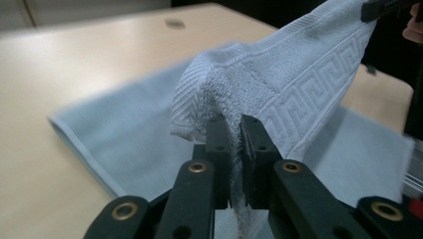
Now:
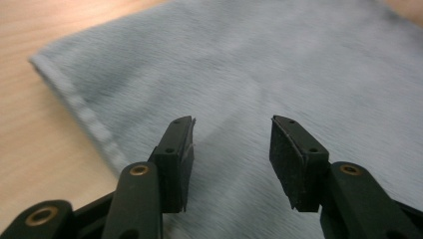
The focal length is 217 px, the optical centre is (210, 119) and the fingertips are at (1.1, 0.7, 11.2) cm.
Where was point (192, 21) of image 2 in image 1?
[144, 93]
